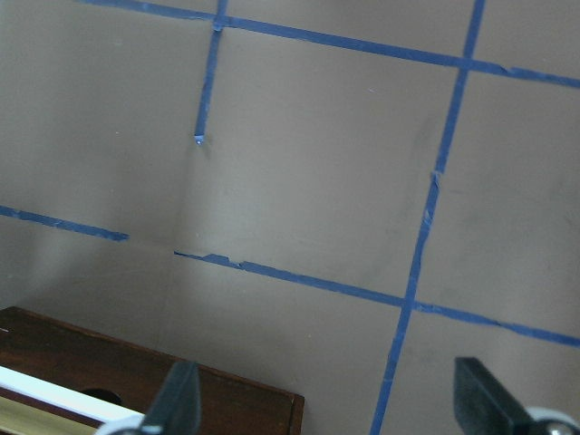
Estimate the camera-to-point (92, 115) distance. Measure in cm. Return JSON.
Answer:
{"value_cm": 44.2}
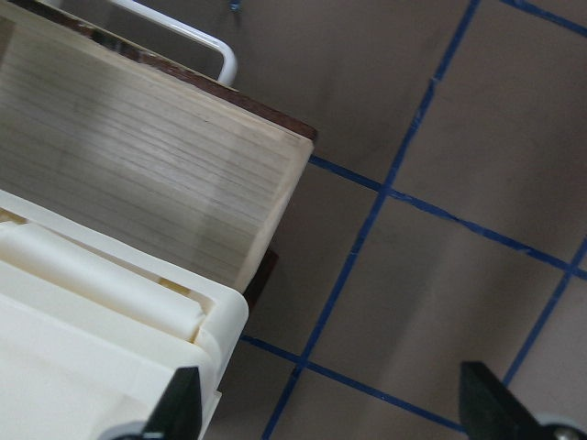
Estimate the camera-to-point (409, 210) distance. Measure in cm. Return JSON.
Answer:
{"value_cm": 49.8}
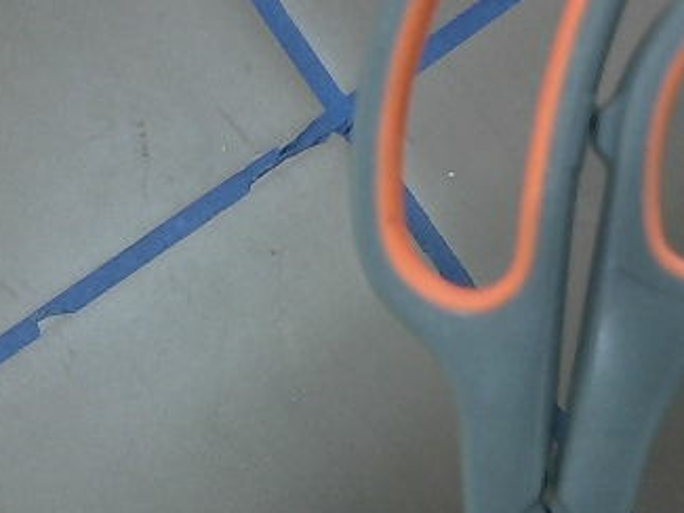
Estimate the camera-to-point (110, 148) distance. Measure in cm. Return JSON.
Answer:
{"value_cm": 42.8}
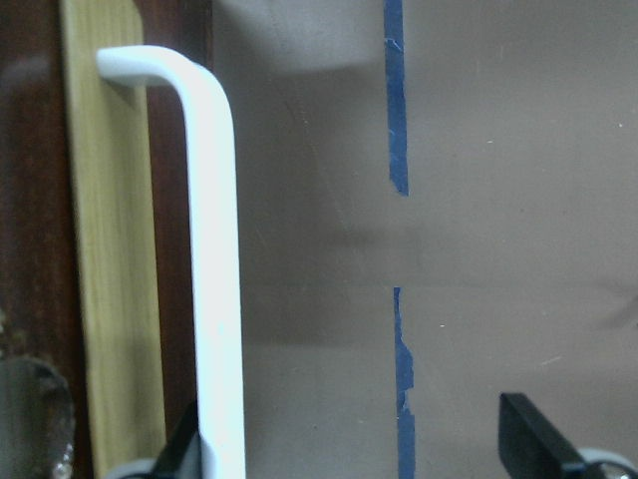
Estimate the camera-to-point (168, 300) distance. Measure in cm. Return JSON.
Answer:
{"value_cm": 15.3}
